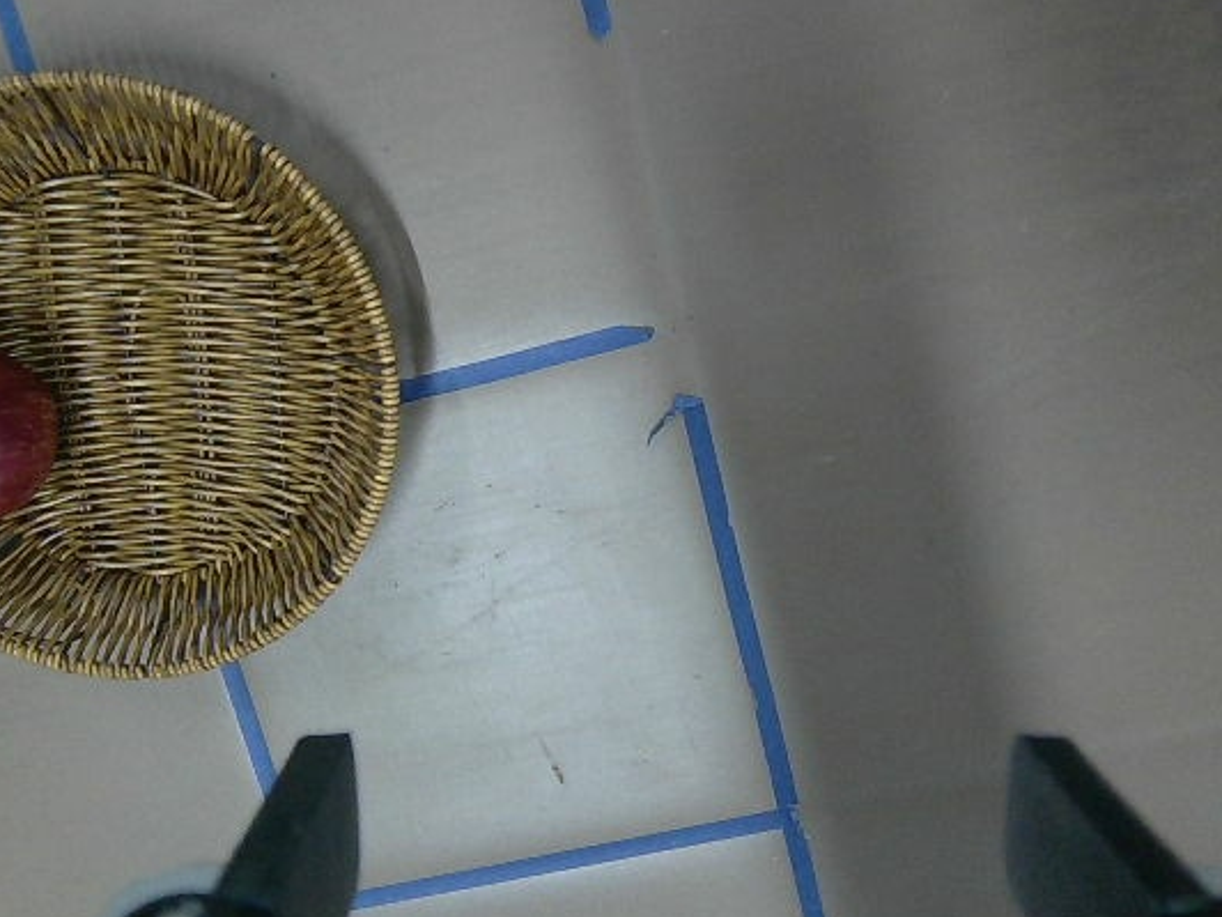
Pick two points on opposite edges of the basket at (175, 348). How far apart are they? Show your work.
Actual span: about 25.2 cm
Opposite edges: (114, 74), (114, 676)
Span in pixels = 676 - 74 = 602 px
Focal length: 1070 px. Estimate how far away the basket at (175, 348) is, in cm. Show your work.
Distance = focal length * actual span / span in pixels = 1070 * 25.2 / 602 = 44.8 cm
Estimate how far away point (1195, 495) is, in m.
0.46
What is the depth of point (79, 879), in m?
0.54
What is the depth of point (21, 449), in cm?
43.7
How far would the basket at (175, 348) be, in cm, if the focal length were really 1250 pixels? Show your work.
Distance = focal length * actual span / span in pixels = 1250 * 25.2 / 602 = 52.3 cm
